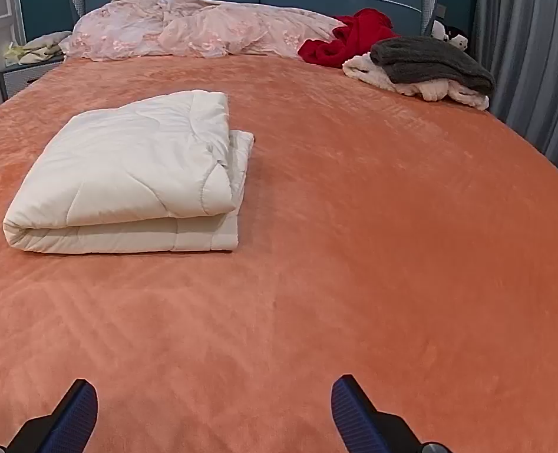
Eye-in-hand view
Query: Given the point at (111, 304) and the point at (309, 25), return the one farther from the camera.
A. the point at (111, 304) B. the point at (309, 25)
Result: B
Query: In terms of distance to the camera, which is greater: the point at (428, 157) or the point at (223, 242)?
A. the point at (428, 157) B. the point at (223, 242)
Result: A
Query: Depth of the point at (152, 273) from the viewer?
A. 13.3 inches B. 1.5 inches C. 6.4 inches D. 3.1 inches
Result: A
Query: I need to know which of the point at (510, 260) and the point at (416, 392) is farther from the camera.
A. the point at (416, 392) B. the point at (510, 260)
Result: B
Query: Let me check the distance from the point at (510, 260) to the point at (416, 392).
A. 19.0 inches B. 11.6 inches C. 31.3 inches
Result: B
Query: Tell me how far it is between the point at (428, 157) and the point at (223, 242).
A. 12.7 inches B. 19.8 inches C. 30.9 inches D. 8.1 inches
Result: B
